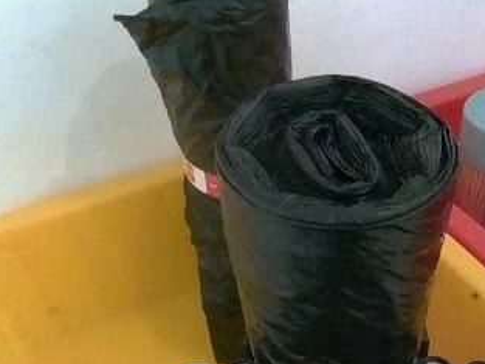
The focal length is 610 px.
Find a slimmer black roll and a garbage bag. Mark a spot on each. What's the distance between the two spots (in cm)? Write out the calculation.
Slimmer black roll: pixel (217, 58), depth ~ 19.0 cm
Garbage bag: pixel (341, 243), depth ~ 10.4 cm
Offset in the image plane ~ 7.0 cm
Depth offset = 19.0 - 10.4 = 8.6 cm
Total distance = sqrt(offset in the image plane**2 + depth offset**2) = sqrt(7.0**2 + 8.6**2) = 11.1 cm
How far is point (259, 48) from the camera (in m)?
0.19
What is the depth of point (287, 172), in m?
0.12
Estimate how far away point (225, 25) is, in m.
0.18
